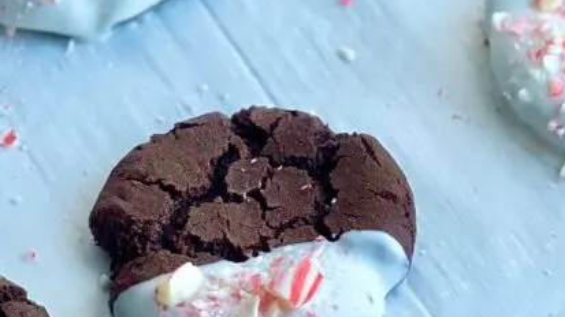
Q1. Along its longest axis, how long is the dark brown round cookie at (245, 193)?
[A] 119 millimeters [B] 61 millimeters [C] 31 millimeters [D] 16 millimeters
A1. B

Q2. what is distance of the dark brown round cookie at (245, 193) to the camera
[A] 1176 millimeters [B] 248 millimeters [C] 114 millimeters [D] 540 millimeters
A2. D

